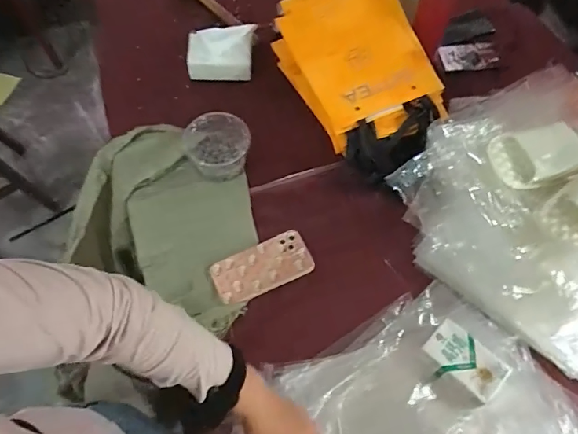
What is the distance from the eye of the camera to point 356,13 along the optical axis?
0.81 metres

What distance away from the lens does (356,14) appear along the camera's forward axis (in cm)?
81.4

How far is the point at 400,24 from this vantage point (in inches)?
31.20

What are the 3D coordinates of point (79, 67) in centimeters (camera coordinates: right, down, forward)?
(-78.0, -55.7, 163.6)

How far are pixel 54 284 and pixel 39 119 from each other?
154.5 centimetres

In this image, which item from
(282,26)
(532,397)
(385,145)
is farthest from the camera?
(282,26)

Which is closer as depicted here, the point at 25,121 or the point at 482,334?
the point at 482,334

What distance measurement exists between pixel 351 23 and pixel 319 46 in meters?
0.07

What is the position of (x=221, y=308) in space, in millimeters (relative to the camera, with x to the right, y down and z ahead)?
(-103, 139, 667)

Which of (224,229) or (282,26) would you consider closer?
(224,229)

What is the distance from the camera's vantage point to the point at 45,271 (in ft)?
1.12

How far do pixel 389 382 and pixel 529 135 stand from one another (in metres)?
0.46

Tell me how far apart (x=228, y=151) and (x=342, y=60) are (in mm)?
264

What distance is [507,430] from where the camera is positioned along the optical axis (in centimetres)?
58.9

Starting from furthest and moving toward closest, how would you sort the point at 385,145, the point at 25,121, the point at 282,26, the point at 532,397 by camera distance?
the point at 25,121, the point at 282,26, the point at 385,145, the point at 532,397

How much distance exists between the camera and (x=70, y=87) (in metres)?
1.65

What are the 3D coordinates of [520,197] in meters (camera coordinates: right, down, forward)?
(0.375, -0.031, 0.713)

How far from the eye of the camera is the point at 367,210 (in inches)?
29.96

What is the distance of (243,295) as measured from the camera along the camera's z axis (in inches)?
27.44

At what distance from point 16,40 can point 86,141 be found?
1.321ft

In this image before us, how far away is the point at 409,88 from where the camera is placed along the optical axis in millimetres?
750

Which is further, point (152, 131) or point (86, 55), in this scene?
point (86, 55)

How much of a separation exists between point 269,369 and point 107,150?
1.650 feet
